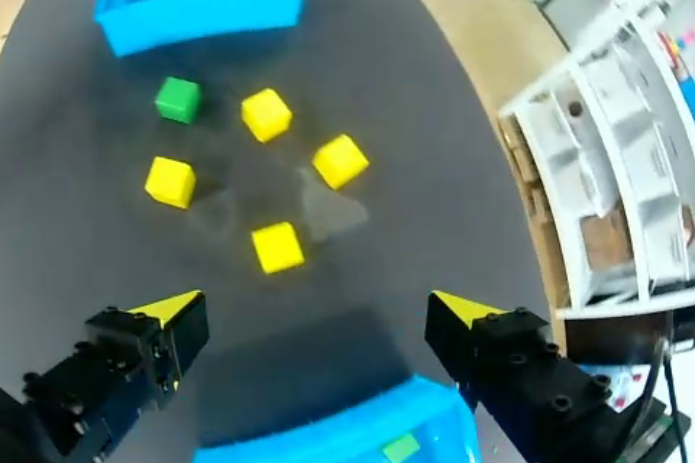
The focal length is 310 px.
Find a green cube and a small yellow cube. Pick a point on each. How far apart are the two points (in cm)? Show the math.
Green cube: at (178, 97), depth ≈ 24.1 cm
Small yellow cube: at (278, 249), depth ≈ 22.0 cm
Gap across the image ≈ 15.9 cm
Depth gap = 24.1 − 22.0 = 2.1 cm
Total distance = √(gap across the image² + depth gap²) = √(15.9² + 2.1²) = 16.0 cm
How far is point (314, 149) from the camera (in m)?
0.283
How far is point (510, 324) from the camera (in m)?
0.067
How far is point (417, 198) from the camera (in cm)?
29.3
